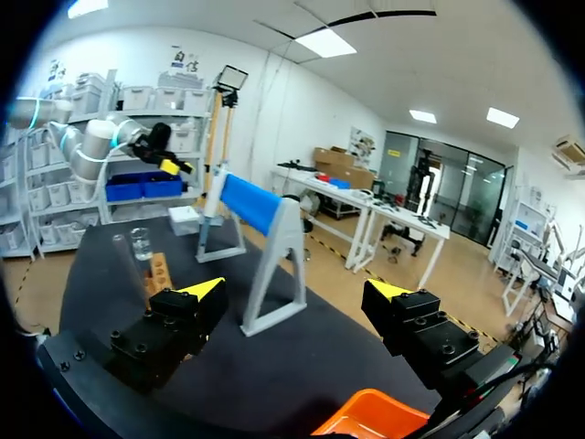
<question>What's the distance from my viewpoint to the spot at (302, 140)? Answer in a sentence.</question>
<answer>The distance from the camera to the spot at (302, 140) is 325.2 centimetres.</answer>
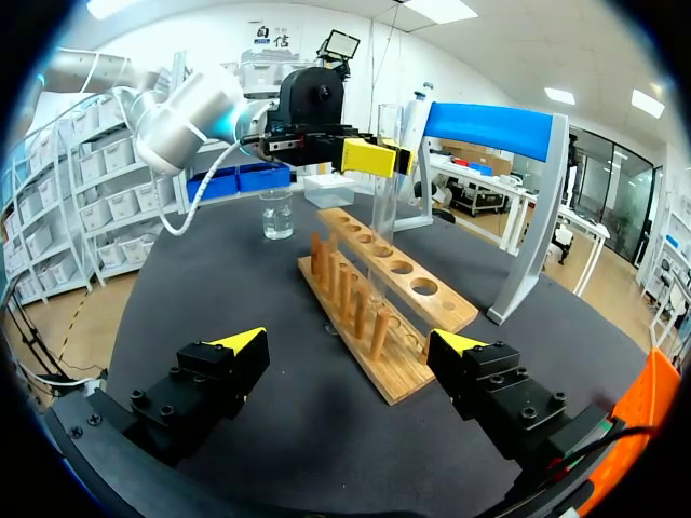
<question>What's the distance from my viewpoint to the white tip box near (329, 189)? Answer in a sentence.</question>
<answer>The distance from the camera to the white tip box near (329, 189) is 56.3 centimetres.</answer>
